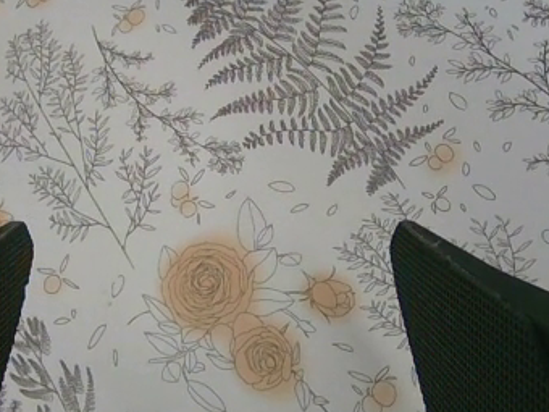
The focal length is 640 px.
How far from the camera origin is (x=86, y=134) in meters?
0.32

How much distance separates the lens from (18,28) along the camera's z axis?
13.62 inches

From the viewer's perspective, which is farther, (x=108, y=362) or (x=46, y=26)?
(x=46, y=26)

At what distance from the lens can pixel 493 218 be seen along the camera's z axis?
288mm

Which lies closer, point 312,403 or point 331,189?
point 312,403

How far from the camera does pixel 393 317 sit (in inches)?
11.11

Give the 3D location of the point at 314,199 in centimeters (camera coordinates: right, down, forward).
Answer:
(1.8, -0.3, 30.0)

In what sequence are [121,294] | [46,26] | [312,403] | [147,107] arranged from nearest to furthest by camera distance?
[312,403] → [121,294] → [147,107] → [46,26]

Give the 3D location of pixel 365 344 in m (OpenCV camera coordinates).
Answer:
(0.038, 0.059, 0.280)

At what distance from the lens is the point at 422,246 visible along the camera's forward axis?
13.4 centimetres

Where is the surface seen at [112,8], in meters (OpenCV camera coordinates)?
(-0.091, -0.110, 0.341)

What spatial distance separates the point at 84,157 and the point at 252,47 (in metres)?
0.10

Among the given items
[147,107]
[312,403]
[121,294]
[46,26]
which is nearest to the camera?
[312,403]

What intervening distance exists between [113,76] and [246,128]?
80mm

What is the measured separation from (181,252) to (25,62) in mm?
145

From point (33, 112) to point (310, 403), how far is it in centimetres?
20.4

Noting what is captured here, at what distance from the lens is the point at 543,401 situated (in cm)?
8.6

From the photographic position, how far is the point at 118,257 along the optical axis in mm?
303

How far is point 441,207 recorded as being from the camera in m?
0.29

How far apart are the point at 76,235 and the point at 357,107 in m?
0.15

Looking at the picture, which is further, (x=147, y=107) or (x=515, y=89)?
(x=147, y=107)

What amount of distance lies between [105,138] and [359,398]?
0.17 meters

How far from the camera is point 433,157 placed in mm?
298
